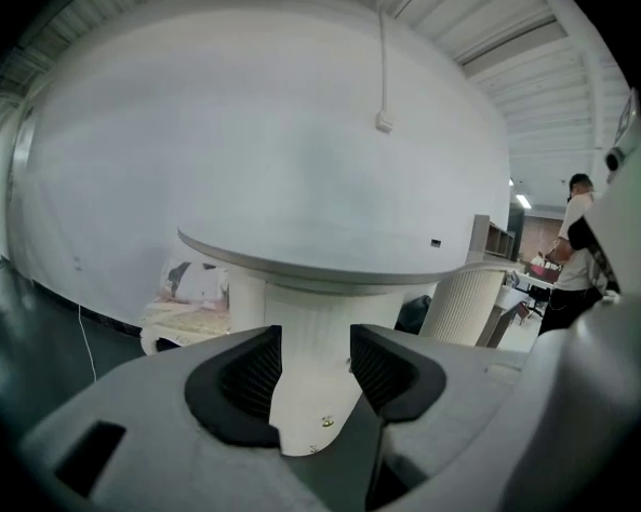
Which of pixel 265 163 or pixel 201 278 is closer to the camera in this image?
pixel 201 278

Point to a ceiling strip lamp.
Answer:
[522,202]

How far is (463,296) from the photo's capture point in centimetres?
54.3

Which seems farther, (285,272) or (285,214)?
(285,214)

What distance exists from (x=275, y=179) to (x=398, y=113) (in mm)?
790

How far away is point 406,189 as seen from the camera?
2.605 ft

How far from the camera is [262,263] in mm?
106

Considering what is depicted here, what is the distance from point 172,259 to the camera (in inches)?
21.33

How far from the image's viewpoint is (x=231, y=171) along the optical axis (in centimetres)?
57.0

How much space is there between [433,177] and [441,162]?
0.145 m

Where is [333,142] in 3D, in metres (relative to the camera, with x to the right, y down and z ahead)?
(0.061, -0.517, 0.644)

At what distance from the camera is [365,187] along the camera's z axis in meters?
0.734

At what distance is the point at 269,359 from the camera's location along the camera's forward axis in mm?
93

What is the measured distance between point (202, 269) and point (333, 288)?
63.0 cm

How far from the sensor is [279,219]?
26.34 inches

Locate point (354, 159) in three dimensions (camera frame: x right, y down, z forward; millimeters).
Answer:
(159, -453, 686)

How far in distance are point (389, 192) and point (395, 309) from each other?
2.197 feet

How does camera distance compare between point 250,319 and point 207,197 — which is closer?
point 250,319
